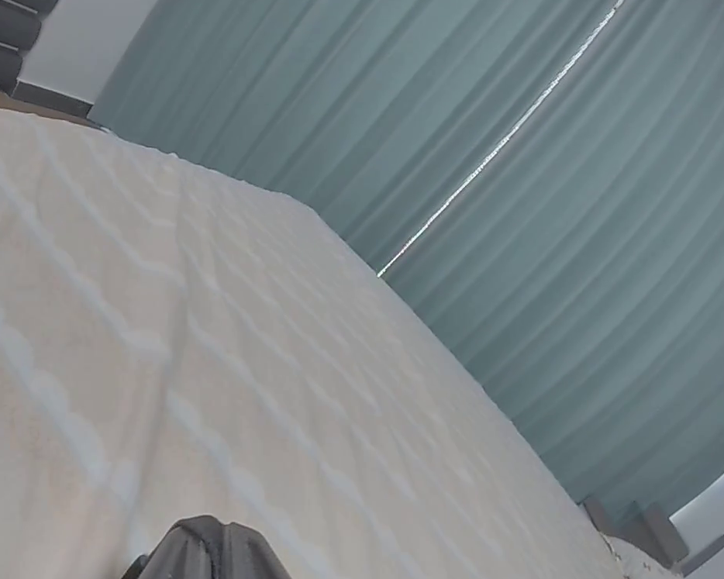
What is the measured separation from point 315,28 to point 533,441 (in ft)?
6.203

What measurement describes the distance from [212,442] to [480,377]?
1527mm

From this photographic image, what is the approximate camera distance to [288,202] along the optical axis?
3.549 ft

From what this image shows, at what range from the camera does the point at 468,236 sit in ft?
5.139

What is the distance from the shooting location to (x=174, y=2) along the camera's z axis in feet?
5.331

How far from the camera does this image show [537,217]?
1525 mm

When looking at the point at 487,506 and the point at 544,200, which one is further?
the point at 544,200

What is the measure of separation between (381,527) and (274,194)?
2.919 ft

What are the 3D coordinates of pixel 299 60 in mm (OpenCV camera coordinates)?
(-207, -973, 1597)

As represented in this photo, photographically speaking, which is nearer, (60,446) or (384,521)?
(60,446)

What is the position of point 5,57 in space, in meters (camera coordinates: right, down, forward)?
(-1.382, -1.057, 1.112)

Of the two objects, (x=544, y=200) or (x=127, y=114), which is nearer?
(x=544, y=200)

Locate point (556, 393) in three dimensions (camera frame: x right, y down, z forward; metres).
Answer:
(0.777, 0.381, 1.572)

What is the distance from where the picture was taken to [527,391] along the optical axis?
1.586 metres

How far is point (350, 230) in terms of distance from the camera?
5.316 ft

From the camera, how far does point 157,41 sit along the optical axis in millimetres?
1663

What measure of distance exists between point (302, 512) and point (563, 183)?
1.592 meters

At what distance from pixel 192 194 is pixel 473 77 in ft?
4.506

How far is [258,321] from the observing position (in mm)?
366

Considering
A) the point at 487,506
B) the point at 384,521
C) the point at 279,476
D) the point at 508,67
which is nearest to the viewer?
the point at 279,476

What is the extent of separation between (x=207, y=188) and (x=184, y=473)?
511 mm

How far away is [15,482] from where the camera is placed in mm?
97

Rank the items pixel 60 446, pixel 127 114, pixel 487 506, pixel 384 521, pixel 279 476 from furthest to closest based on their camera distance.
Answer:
pixel 127 114 → pixel 487 506 → pixel 384 521 → pixel 279 476 → pixel 60 446
